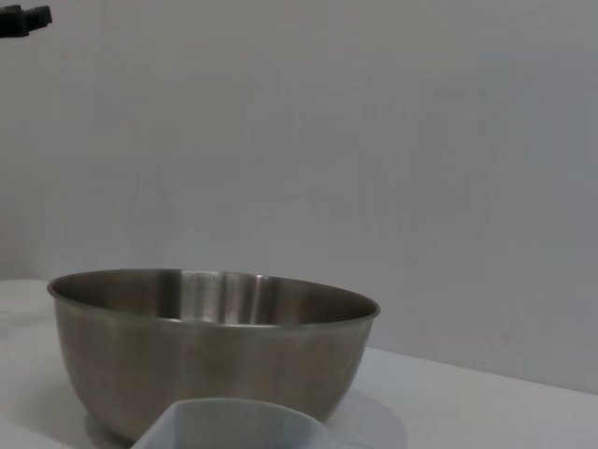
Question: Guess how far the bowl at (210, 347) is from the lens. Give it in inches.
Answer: Looks like 13 inches.

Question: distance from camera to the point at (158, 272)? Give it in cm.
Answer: That's 50 centimeters.

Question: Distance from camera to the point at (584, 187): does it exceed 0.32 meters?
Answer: Yes.

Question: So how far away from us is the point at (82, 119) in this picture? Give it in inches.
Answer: The point at (82, 119) sits about 33 inches away.

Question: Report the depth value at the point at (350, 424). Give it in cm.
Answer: 43 centimeters from the camera.

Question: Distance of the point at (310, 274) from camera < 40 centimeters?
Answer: No.

